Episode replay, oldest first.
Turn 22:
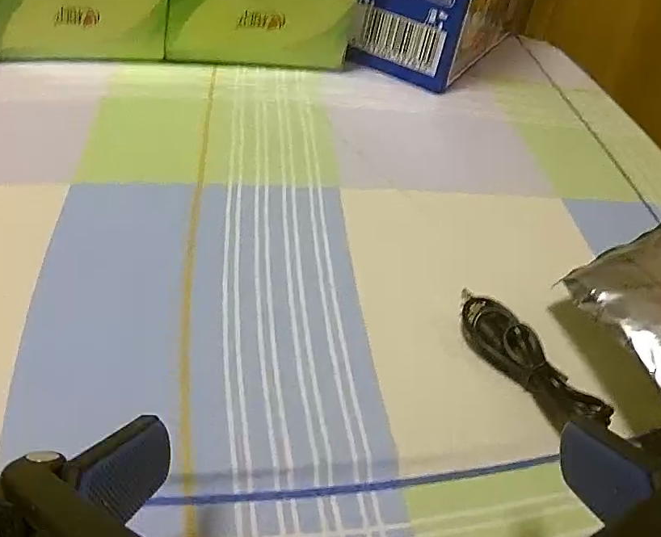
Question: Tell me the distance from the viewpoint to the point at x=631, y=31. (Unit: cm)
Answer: 61.2 cm.

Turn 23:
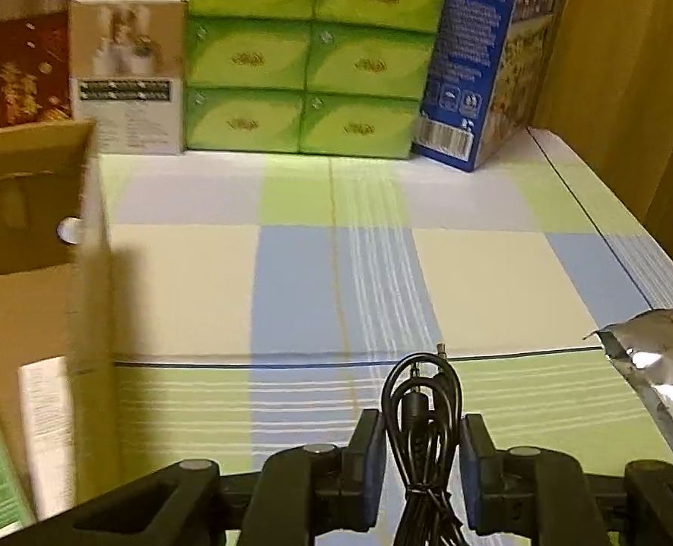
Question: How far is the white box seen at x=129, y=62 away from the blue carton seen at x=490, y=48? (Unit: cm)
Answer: 39.1 cm.

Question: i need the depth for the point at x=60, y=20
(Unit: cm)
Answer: 51.8 cm.

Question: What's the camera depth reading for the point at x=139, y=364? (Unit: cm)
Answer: 38.5 cm.

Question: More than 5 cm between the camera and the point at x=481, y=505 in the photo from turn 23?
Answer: Yep.

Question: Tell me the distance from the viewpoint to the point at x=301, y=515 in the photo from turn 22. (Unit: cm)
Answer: 19.1 cm.

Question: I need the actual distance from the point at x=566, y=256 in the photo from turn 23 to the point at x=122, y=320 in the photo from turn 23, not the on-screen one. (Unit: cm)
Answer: 42.0 cm.

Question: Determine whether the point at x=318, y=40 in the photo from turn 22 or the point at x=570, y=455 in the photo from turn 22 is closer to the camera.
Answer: The point at x=570, y=455 in the photo from turn 22.

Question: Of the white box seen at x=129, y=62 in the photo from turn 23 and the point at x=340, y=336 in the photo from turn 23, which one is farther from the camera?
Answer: The white box seen at x=129, y=62 in the photo from turn 23.

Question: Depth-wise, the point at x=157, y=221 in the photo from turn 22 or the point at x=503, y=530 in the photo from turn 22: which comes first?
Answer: The point at x=503, y=530 in the photo from turn 22.

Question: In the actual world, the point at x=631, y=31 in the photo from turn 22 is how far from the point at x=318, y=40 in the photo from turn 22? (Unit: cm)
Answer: 42.6 cm.

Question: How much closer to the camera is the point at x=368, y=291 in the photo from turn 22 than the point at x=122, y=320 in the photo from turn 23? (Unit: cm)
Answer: 14.2 cm.

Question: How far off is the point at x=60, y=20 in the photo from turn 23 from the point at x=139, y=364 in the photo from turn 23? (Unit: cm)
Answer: 39.2 cm.

